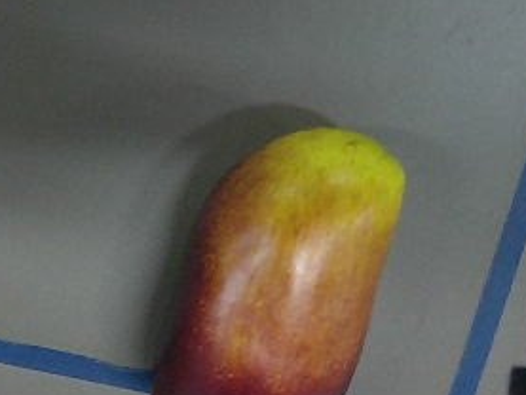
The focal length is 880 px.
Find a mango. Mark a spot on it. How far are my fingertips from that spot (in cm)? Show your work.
Where the fingertips would meet: pixel (232, 391), depth ≈ 16.0 cm
Mango: pixel (297, 228), depth ≈ 26.9 cm
Forward = object depth - fingertip depth = 26.9 - 16.0 = 10.9 cm
Right of the fingertips ≈ 2.8 cm
Down from the fingertips ≈ -1.1 cm
Distance = √(forward² + right² + down²) = √(10.9² + 2.8² + (-1.1)²) = 11.3 cm
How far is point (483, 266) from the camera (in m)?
0.305
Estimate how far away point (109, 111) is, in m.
0.282
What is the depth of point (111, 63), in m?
0.279
